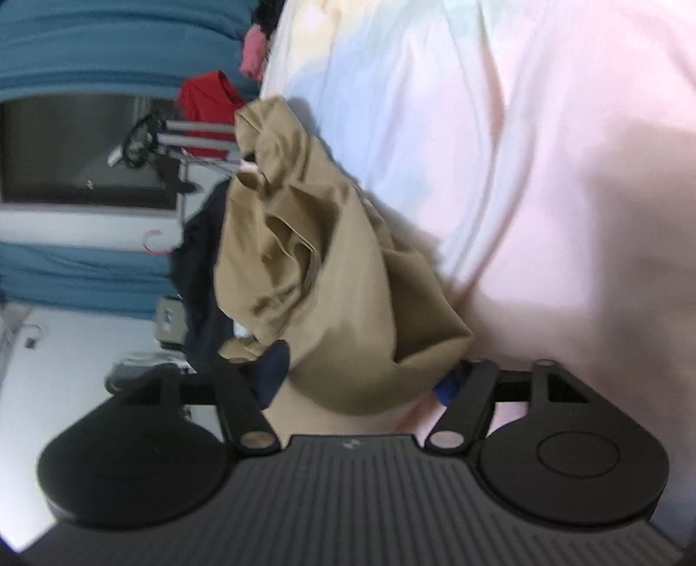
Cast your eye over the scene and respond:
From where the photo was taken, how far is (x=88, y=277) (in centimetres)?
153.3

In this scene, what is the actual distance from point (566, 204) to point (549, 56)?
65mm

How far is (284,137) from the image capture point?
0.295 meters

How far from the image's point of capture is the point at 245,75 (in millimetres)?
1158

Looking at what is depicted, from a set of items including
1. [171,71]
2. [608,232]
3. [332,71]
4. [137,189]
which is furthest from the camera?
[137,189]

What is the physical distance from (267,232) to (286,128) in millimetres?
105

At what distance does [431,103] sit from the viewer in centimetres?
16.7

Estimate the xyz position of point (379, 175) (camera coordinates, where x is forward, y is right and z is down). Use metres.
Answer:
(0.209, 0.017, -0.062)

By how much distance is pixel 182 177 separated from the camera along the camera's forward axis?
1558 mm

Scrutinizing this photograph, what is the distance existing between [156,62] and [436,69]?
1.519 meters

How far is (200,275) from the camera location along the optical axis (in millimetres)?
613

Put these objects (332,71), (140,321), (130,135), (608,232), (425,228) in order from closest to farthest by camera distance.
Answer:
(608,232) → (425,228) → (332,71) → (130,135) → (140,321)

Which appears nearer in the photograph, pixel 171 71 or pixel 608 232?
pixel 608 232

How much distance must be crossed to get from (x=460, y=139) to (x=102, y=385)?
80.53 inches

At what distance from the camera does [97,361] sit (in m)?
1.444

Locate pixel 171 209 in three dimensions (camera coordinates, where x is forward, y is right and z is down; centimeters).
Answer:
(170.3, -109.4, -35.5)

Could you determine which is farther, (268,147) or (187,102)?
(187,102)

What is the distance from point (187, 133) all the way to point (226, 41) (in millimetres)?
483

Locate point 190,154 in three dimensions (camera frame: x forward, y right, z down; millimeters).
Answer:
(1076, -626, -439)

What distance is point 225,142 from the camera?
3.487ft

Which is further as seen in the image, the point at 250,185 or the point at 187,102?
the point at 187,102

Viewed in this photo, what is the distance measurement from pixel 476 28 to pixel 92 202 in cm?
212.0

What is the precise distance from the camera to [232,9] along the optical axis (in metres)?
1.032
